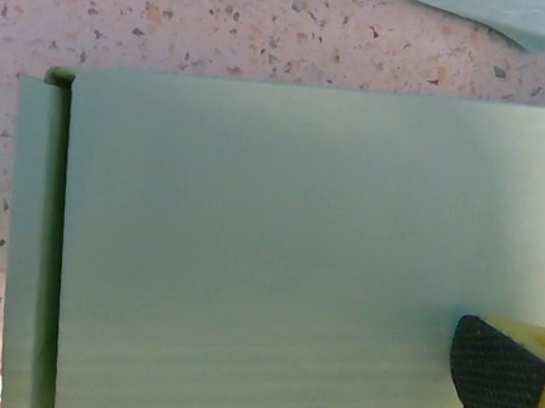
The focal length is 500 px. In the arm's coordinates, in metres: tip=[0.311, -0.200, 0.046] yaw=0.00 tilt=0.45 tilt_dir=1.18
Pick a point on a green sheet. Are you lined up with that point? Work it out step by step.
Green sheet: at (280, 247)
Going straight down, the gripper lands at: (213, 340)
Gap right in the image: about 0.011 m
Gap up in the image: about 0.019 m
Image right, in the arm's axes = (cos(yaw), sin(yaw)) = (cos(0.00), sin(0.00)) = (1.000, 0.000)
Image up, in the arm's axes = (-sin(yaw), cos(yaw)) = (0.000, 1.000)
Move = gap right * image right + gap up * image up = 0.011 * (1.000, 0.000) + 0.019 * (0.000, 1.000) = (0.011, 0.019) m
New position = tip + move = (0.311, -0.200) + (0.011, 0.019) = (0.322, -0.181) m
Length of the move = sqrt(0.011^2 + 0.019^2) = 0.022 m
Lined up (within 0.02 m)? 0.022 >= 0.02, so no
